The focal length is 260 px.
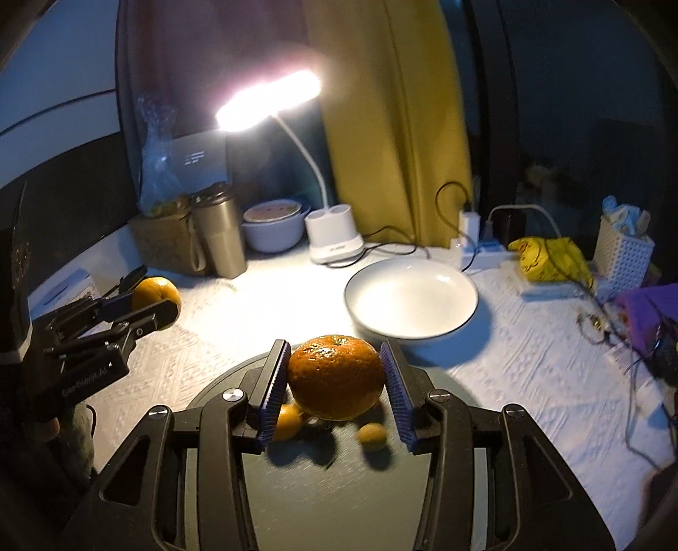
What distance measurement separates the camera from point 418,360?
26.3cm

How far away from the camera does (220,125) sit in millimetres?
307

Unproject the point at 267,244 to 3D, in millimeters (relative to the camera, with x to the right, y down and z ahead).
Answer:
(-131, -65, 495)

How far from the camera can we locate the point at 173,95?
43.3 centimetres

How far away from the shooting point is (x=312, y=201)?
0.504 meters

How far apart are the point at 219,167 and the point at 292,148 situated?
173 mm

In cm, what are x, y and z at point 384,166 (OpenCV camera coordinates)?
(8.4, -19.1, 41.6)

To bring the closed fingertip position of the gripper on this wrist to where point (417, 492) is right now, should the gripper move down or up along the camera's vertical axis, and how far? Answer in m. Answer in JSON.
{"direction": "down", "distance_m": 0.128}

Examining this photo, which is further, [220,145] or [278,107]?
[220,145]

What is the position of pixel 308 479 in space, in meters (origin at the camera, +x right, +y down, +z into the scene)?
(-0.021, 0.163, 0.165)

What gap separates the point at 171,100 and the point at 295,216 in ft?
1.506

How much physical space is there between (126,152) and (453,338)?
769 mm

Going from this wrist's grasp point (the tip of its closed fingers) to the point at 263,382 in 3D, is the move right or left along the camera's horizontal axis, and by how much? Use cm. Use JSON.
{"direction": "left", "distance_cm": 2.7}

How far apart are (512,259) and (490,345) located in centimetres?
20.0

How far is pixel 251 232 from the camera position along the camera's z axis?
46.9 cm

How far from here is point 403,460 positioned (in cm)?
17.0

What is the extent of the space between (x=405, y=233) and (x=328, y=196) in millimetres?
169

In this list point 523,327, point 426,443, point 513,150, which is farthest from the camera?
point 513,150

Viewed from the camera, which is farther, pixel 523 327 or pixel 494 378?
pixel 523 327

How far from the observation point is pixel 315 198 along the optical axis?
497 millimetres

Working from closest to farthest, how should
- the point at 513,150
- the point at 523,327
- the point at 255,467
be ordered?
the point at 255,467 → the point at 523,327 → the point at 513,150

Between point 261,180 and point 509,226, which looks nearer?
point 509,226

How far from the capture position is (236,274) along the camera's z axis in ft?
1.510

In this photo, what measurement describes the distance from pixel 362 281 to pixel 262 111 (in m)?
0.285

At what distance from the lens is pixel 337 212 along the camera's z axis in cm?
50.5

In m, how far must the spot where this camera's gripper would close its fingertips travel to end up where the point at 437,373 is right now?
0.165

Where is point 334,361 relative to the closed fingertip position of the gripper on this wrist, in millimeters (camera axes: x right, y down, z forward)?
(-1, -4, -30)
